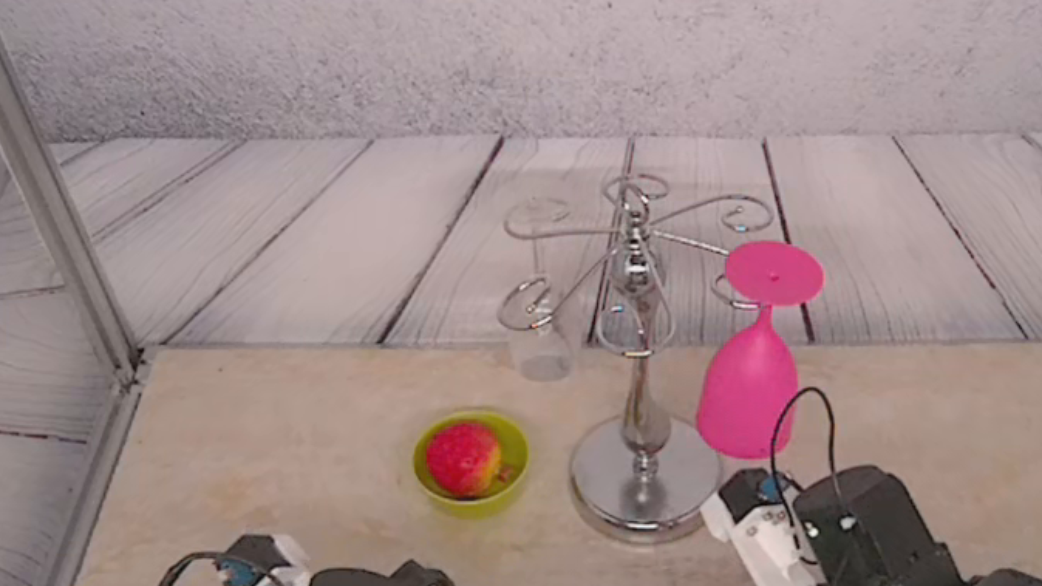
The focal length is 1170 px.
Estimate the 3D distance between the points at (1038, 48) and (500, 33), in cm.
46.6
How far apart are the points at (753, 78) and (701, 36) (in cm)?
6.4
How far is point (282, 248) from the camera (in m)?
1.18
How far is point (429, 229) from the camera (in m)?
1.15
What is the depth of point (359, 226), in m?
1.15
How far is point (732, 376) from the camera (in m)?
0.94
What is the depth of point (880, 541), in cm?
65.1
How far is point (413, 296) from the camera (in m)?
1.22
